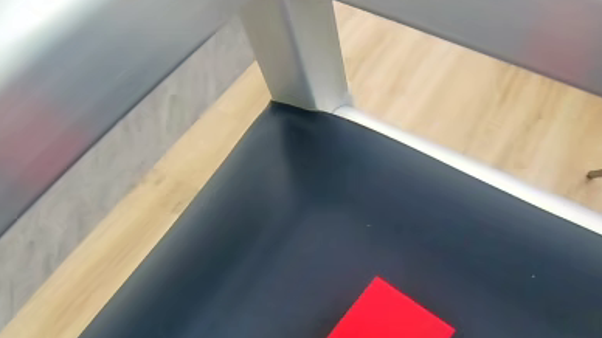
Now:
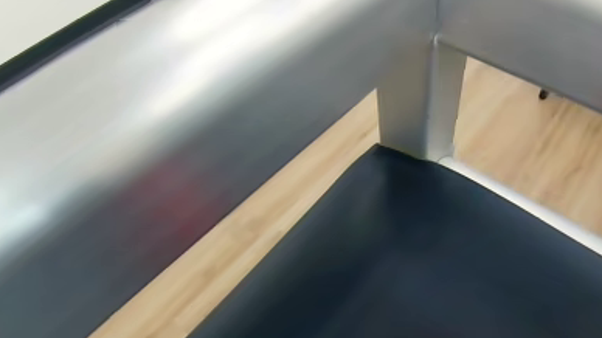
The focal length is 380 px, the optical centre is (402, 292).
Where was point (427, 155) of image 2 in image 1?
[317, 106]
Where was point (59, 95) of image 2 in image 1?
out of view
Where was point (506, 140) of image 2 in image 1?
[463, 95]
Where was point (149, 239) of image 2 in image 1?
out of view
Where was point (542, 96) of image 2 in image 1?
hidden
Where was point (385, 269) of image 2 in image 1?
[285, 222]
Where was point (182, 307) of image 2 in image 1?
hidden
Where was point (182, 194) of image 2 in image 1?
[1, 154]
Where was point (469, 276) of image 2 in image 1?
[367, 220]
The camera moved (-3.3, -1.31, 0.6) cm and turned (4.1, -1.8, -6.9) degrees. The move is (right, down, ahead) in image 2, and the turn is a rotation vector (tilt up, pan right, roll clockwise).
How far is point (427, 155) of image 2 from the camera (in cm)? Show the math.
Same point in image 1: (317, 106)
Lens distortion: small
Without the rotation = (317, 106) rotated by (-4.1, 1.8, 6.9) degrees = (352, 132)
Disparity in x = 352 - 427 = -75 px
Pixels from centre = 352 - 402 = -50 px
Depth = (focal length × move right - pixels from centre × move ahead) / disparity = (380 × (-3.3) - (-50) × 0.6) / (-75) = (-1254 - (-30)) / (-75) = -1224 / (-75) = 16.3 cm
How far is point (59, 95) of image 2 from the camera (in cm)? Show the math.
Same point in image 1: out of view, so can't triangulate
Depth ≈ 6.2 cm
